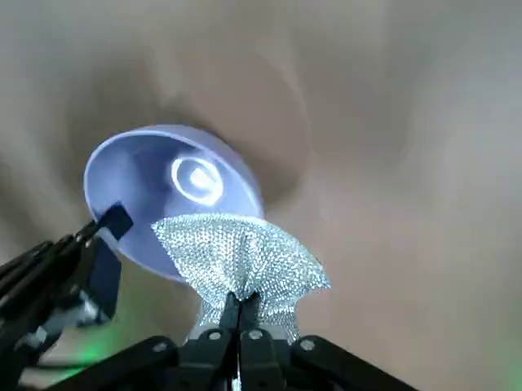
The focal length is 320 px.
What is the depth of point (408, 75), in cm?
20.3
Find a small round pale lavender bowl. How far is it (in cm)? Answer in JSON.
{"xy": [155, 174], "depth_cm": 27.5}
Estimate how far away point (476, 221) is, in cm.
25.7
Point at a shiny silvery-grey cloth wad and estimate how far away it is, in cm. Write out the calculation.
Pixel: (244, 257)
Endpoints: (172, 260), (324, 289)
Apparent span = √((324 - 172)² + (289 - 260)²) = 155 px
Real span ≈ 7.3 cm
Depth = focal length · real span / apparent span = 320 · 7.3 / 155 = 15.1 cm
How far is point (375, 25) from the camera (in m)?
0.191
